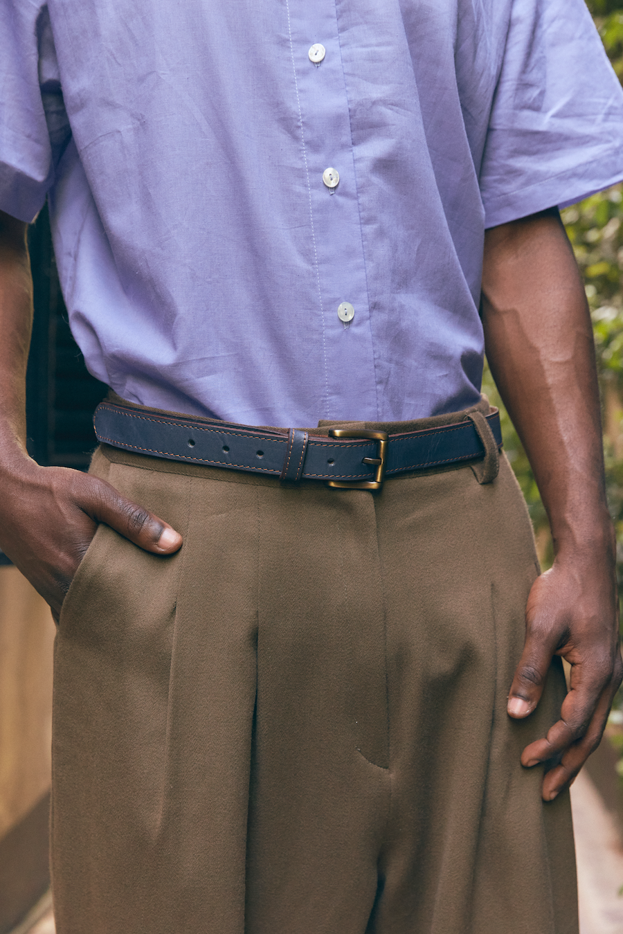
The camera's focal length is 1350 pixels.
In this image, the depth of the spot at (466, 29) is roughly 107 cm.
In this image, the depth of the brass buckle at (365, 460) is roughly 100 cm.
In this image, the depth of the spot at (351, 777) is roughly 101 cm.
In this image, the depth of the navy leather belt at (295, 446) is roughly 99 cm.
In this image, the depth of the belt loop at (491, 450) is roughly 108 cm.
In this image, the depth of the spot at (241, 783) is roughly 98 cm.
